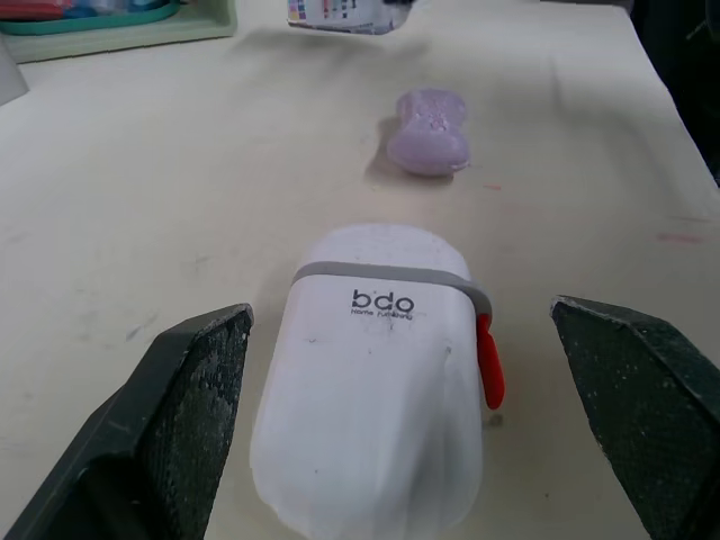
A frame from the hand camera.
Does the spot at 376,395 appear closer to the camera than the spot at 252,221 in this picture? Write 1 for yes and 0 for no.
1
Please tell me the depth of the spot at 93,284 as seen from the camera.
20.1 cm
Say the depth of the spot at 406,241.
16.3 cm
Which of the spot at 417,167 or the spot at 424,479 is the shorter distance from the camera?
the spot at 424,479
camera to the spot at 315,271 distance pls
14.9 cm
